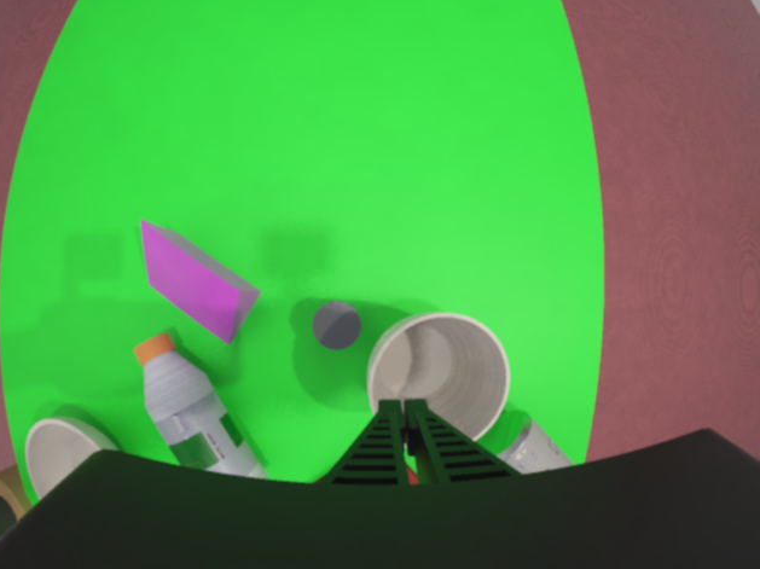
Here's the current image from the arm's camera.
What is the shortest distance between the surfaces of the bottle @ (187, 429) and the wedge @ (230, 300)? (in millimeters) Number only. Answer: 23
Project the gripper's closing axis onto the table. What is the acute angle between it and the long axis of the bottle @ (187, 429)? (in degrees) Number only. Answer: 61
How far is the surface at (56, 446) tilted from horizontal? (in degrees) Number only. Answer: 43
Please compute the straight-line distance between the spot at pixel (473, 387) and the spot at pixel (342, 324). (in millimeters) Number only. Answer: 99
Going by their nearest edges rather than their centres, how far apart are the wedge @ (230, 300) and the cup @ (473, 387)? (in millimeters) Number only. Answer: 86
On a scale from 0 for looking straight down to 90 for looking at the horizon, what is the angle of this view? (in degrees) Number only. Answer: 6
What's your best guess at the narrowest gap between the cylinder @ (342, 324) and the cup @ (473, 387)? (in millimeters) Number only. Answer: 13
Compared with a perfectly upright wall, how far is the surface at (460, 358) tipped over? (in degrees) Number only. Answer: 17
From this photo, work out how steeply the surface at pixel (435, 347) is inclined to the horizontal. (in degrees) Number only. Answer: 0
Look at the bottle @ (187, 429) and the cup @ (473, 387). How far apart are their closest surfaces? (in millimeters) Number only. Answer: 101
